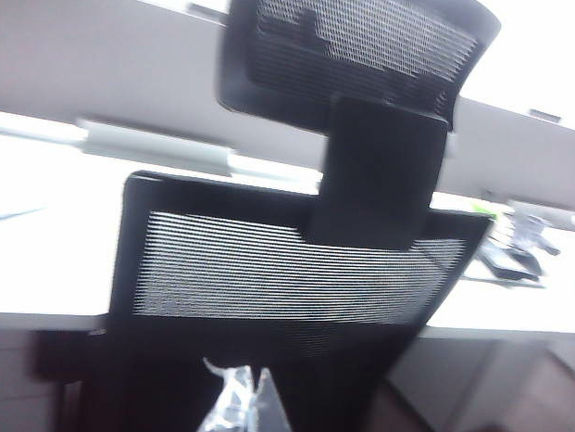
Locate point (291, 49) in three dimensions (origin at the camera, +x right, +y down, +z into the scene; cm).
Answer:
(0.3, -14.2, 36.1)

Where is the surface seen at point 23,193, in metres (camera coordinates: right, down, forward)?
(-0.429, -0.037, 0.694)

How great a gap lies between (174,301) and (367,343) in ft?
0.93

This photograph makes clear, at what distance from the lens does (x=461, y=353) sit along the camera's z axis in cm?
136.6

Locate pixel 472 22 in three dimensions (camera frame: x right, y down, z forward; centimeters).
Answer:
(17.8, -18.6, 40.4)

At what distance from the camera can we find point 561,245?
138.4 cm

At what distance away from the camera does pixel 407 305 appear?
0.56 metres

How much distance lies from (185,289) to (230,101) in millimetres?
195

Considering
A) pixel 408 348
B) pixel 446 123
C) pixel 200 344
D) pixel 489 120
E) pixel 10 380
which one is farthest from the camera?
pixel 489 120

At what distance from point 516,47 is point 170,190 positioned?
1.62 m

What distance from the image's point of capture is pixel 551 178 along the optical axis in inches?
61.25

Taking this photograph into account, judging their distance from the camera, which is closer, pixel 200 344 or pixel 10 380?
pixel 200 344

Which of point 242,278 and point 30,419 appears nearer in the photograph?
point 242,278

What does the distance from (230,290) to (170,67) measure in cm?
77.3

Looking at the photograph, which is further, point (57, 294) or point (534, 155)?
point (534, 155)

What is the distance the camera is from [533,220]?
1189 millimetres

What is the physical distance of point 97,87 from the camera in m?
1.01

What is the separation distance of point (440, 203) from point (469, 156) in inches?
7.89

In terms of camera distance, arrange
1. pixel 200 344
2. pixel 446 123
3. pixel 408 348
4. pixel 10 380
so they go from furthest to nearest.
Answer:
pixel 10 380
pixel 408 348
pixel 200 344
pixel 446 123

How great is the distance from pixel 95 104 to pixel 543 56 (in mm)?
1563

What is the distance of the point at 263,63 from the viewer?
0.36 meters

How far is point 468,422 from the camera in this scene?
1444mm

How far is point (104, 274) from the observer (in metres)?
0.58
